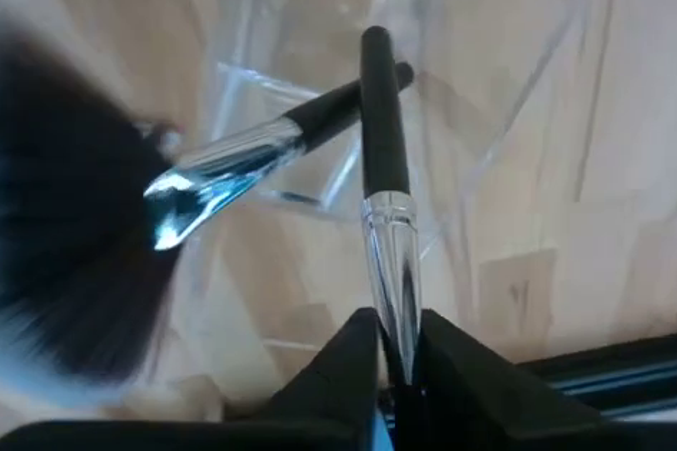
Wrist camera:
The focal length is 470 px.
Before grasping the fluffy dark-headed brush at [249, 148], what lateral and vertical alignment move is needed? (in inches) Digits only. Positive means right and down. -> [-1.3, -1.5]
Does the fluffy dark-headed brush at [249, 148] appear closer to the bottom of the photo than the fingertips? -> no
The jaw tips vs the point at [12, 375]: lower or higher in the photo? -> higher
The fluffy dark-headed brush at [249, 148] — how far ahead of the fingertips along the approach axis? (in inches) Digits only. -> 0.5
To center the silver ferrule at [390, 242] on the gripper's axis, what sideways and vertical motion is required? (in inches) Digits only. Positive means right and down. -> [-0.1, -1.0]
